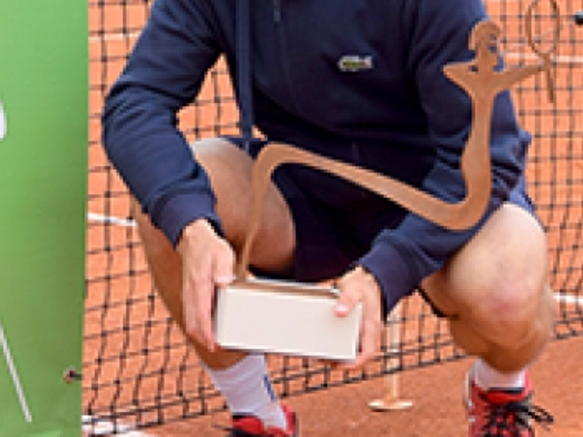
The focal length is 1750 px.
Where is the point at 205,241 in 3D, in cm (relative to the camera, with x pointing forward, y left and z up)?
(341, 17, -5)

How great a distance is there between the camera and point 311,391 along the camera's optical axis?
4555 mm

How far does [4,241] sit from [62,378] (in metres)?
0.35

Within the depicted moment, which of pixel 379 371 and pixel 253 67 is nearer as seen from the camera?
pixel 253 67

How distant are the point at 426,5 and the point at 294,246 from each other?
26.4 inches

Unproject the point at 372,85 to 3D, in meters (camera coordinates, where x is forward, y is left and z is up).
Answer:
(3.66, -0.17, 0.28)

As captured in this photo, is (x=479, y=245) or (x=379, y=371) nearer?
(x=479, y=245)

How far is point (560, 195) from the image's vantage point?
282 inches

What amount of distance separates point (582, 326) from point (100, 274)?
5.19ft

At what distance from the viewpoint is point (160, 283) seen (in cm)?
374

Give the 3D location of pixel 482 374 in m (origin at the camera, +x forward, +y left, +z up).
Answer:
(4.00, -0.42, -0.35)

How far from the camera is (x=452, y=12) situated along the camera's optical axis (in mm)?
3500

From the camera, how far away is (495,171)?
3.56 metres

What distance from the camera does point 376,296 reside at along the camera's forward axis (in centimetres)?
335

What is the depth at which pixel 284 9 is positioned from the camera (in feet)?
11.9

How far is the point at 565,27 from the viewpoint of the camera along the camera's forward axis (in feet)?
41.3

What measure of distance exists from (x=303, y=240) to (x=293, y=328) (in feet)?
1.89

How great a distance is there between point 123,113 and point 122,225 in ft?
9.22

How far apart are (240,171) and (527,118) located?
17.0 ft

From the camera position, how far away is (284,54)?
3663mm

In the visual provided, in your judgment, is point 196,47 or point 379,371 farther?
point 379,371
